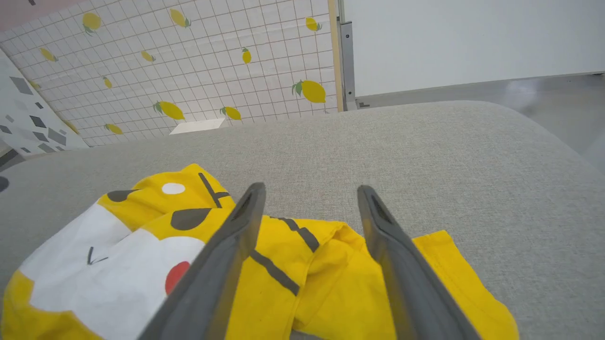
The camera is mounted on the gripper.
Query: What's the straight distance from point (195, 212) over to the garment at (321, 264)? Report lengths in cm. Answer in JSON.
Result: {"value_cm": 11.1}
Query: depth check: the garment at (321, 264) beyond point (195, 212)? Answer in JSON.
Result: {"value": false}
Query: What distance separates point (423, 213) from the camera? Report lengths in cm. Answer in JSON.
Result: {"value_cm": 21.0}
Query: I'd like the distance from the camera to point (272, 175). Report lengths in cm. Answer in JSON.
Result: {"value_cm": 28.0}
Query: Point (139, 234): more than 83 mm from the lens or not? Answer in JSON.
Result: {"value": true}
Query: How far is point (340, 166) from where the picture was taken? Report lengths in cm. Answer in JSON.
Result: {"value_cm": 27.4}
